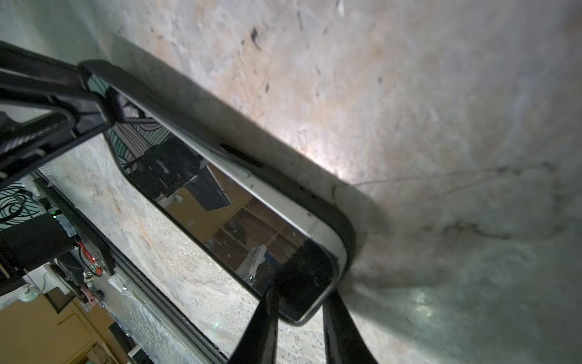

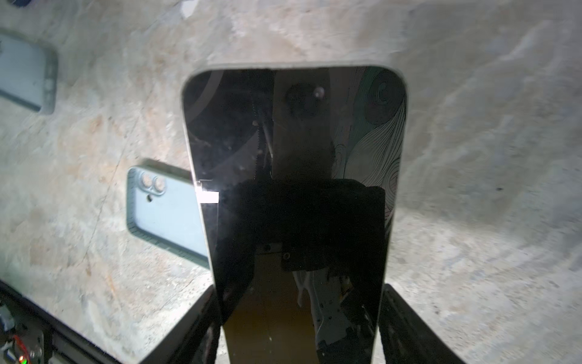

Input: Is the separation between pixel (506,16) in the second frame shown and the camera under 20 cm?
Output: yes
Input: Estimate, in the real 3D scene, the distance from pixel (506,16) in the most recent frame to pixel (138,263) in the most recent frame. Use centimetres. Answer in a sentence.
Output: They're about 37.9 cm apart.
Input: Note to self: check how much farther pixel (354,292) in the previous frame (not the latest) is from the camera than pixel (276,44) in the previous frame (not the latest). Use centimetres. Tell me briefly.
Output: Something like 2.4 cm.
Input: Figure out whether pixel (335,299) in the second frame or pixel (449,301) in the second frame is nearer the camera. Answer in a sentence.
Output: Pixel (335,299) in the second frame sits closer.
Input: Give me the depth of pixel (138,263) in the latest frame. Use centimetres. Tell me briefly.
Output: Approximately 23.7 cm.
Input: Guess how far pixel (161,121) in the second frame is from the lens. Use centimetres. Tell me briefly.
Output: Around 20.7 cm.
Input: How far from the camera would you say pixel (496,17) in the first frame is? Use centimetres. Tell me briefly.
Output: Estimated at 4.0 cm.
